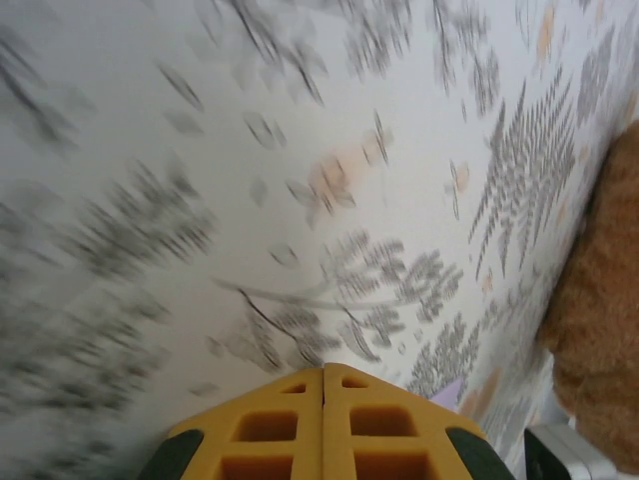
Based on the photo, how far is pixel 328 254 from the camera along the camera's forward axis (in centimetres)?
8.4

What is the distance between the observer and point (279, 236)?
0.071m

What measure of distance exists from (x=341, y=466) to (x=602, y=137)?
0.349 metres

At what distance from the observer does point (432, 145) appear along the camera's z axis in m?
0.103

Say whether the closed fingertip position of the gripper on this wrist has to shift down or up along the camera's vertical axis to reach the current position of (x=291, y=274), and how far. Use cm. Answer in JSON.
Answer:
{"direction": "up", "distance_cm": 2.8}

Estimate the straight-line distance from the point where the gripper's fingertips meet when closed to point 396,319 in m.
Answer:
0.035

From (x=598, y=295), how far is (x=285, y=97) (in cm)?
33.9

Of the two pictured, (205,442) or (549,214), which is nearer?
(205,442)

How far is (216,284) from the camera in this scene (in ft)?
0.209

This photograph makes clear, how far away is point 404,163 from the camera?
0.314ft

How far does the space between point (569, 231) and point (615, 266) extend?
42 mm

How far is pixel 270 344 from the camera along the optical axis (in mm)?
78

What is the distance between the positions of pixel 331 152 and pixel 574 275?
0.331 meters

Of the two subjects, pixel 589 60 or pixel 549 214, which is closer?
pixel 589 60

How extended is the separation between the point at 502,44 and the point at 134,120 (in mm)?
115

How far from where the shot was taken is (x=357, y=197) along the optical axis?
0.281 feet

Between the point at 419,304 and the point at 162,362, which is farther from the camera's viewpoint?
the point at 419,304

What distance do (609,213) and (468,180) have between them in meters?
0.266

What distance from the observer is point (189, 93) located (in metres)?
0.051

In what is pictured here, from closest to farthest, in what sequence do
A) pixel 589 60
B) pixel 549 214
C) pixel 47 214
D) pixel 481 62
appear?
pixel 47 214 < pixel 481 62 < pixel 589 60 < pixel 549 214

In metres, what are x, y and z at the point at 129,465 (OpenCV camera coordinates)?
(-0.029, 0.035, 0.061)

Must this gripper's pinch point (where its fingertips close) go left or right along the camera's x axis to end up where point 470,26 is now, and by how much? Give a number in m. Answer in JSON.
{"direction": "right", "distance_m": 0.038}

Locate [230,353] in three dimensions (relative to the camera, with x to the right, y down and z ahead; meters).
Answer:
(-0.015, 0.020, 0.071)

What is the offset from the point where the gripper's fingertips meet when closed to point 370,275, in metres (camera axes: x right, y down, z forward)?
(0.012, -0.026, 0.006)

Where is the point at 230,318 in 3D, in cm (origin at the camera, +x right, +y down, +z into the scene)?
(-1.5, 1.4, 6.8)

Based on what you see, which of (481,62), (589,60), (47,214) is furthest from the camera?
(589,60)

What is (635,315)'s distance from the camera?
288mm
